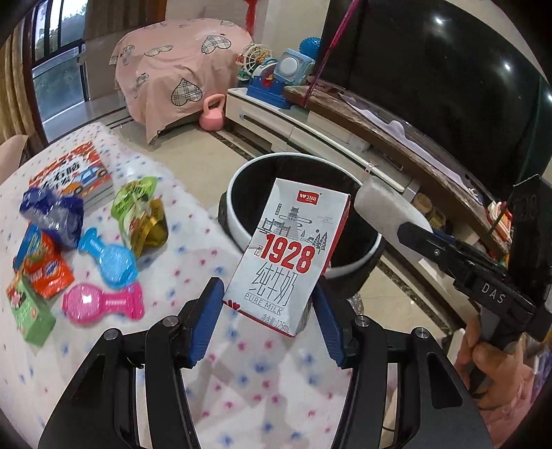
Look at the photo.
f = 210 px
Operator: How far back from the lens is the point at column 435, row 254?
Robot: 116 mm
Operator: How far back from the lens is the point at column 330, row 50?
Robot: 658 mm
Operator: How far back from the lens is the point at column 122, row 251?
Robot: 193 mm
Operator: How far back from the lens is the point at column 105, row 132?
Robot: 363 mm
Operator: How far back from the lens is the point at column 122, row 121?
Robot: 1443 mm
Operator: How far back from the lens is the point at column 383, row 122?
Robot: 742 mm
